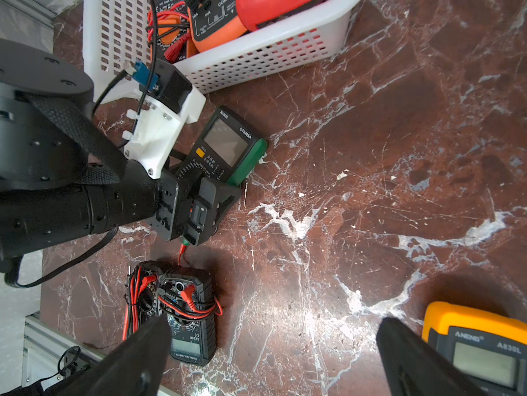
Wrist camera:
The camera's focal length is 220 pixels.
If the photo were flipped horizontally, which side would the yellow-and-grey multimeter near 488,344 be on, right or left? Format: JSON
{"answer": "left"}
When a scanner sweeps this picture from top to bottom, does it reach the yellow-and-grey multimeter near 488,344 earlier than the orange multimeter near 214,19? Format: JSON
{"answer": "no"}
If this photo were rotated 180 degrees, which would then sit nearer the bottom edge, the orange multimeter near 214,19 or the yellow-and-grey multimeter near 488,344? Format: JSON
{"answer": "the orange multimeter"}
